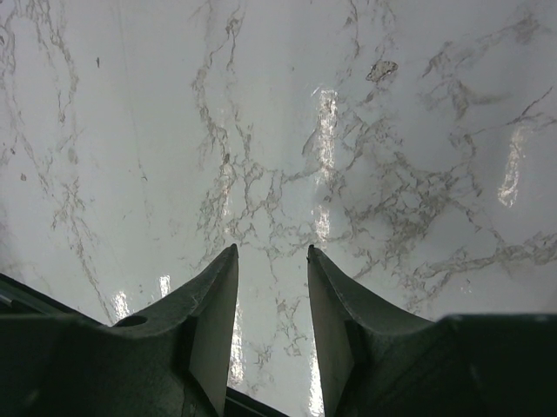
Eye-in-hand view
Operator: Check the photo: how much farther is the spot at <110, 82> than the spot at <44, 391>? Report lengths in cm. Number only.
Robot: 19.5
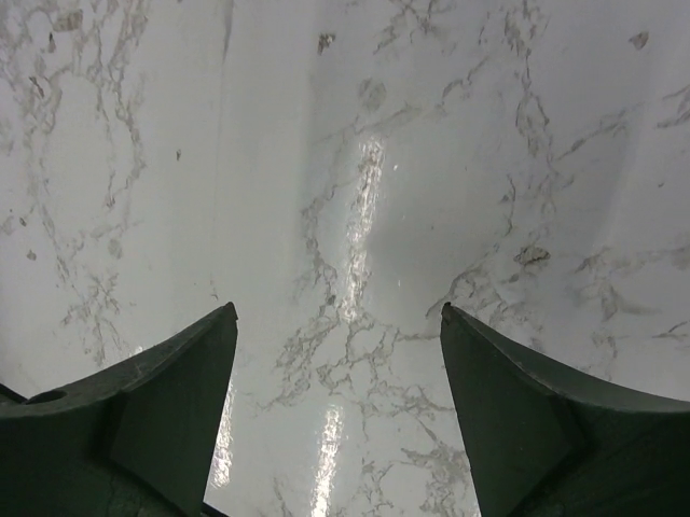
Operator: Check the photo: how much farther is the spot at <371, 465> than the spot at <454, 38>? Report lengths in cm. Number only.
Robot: 6.5
